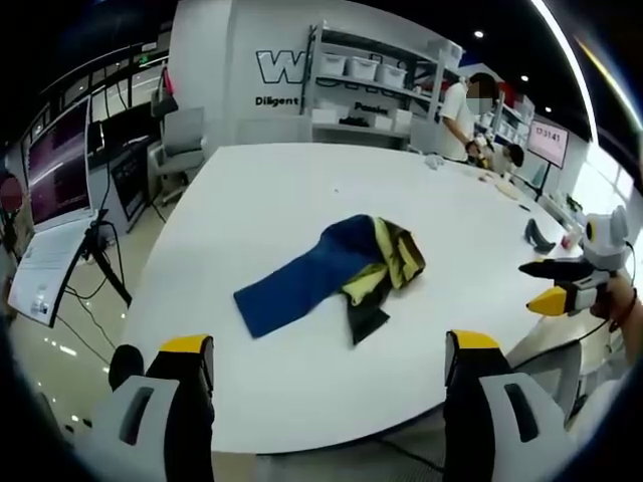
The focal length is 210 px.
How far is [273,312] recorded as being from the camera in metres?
0.299

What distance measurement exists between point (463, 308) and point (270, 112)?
275.9cm

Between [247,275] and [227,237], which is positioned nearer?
[247,275]

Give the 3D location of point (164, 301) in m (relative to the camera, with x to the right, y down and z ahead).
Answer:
(-0.276, 0.104, 0.276)

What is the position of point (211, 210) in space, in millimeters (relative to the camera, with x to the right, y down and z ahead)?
(-296, -79, 492)

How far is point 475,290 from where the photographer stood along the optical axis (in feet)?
1.218

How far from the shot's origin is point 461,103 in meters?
1.105

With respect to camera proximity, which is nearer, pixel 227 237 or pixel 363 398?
pixel 363 398

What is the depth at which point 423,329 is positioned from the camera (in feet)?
0.983

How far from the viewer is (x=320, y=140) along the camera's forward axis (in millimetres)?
2505

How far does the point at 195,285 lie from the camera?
1.036ft

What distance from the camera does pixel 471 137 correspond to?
4.034 ft

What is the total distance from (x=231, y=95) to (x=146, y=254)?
6.591 feet

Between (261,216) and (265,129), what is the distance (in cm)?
83.3

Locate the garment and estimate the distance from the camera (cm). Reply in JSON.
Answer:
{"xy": [335, 273], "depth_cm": 35.0}

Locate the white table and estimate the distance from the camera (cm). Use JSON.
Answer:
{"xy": [241, 216], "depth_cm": 48.3}

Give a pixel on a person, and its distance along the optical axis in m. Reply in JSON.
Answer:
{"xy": [462, 118], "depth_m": 1.159}

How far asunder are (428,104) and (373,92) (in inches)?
35.39

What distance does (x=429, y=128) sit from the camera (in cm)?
213.1

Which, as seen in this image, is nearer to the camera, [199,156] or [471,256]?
[471,256]
